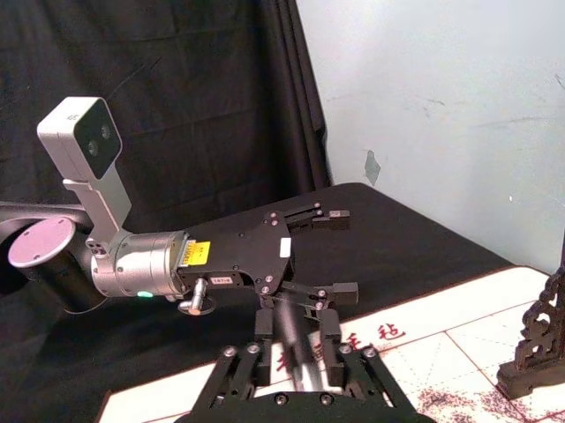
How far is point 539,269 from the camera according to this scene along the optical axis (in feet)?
1.271

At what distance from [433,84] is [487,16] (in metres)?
0.112

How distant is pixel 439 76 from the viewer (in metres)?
0.464

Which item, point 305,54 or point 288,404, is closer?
point 288,404

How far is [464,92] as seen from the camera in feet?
1.411

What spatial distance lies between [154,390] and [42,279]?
155 mm

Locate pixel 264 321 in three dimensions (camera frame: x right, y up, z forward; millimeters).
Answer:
(-7, -47, 148)

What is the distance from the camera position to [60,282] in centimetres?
30.9

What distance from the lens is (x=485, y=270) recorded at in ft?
1.341

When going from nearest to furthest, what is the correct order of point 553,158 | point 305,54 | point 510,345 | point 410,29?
point 510,345 → point 553,158 → point 410,29 → point 305,54

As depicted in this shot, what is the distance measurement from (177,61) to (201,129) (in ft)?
0.550

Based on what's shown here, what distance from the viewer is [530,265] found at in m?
0.400

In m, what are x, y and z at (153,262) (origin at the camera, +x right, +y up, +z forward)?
(-0.108, -0.043, 0.295)

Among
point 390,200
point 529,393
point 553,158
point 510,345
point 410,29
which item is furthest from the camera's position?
point 390,200

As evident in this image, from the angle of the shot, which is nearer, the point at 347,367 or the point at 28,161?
the point at 347,367

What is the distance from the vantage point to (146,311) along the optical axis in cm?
48.9

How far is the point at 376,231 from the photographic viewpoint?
55.4 cm

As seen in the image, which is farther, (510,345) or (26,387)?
(26,387)

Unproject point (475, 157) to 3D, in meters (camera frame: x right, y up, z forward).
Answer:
(0.250, 0.070, 0.442)

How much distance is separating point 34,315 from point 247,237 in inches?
29.76

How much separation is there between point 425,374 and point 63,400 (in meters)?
0.372

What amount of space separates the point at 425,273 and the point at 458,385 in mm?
164

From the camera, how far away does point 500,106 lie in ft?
1.265
